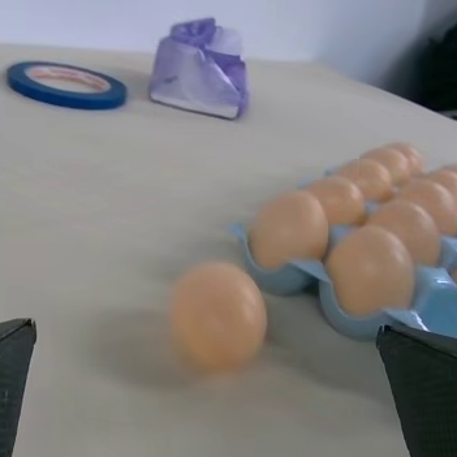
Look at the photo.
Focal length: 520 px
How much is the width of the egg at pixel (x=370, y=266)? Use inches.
That'd be about 1.4 in.

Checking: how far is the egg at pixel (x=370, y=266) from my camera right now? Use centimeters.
Roughly 22.6 cm.

